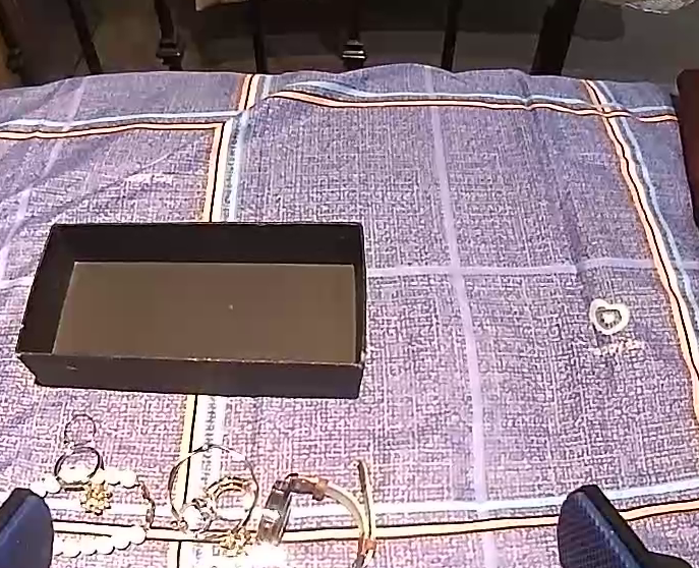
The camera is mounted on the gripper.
- point [599, 450] z distance from camera (metres): 0.337
- distance camera to point [443, 86] (metres): 0.503
- point [599, 450] distance from point [188, 361] (metres): 0.240
- point [361, 409]-point [22, 173] closer to camera: point [361, 409]
- point [314, 314] depth beyond point [188, 361] (metres): 0.062
